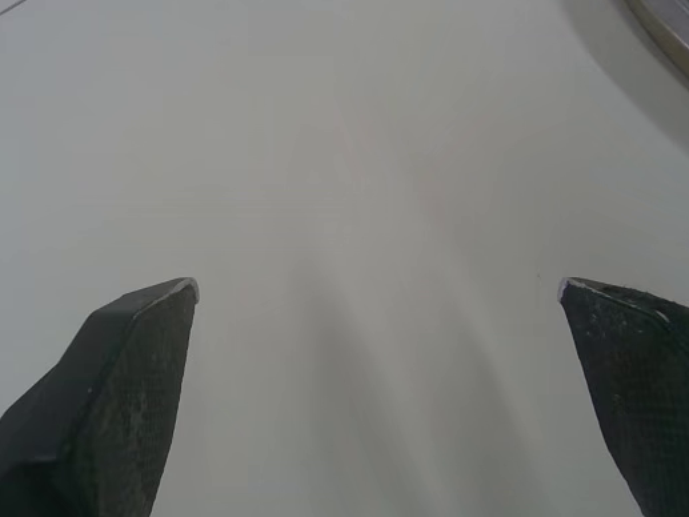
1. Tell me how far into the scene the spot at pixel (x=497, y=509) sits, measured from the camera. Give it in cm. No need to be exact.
Estimated at 13 cm.
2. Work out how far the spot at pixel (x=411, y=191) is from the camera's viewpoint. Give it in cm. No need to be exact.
Maybe 16 cm.
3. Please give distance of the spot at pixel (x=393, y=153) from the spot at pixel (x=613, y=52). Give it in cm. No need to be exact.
Around 8 cm, point to point.
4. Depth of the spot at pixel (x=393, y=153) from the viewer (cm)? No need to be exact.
It's about 17 cm away.
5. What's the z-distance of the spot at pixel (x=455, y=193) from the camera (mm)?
The spot at pixel (x=455, y=193) sits about 160 mm away.
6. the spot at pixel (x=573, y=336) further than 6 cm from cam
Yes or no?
yes
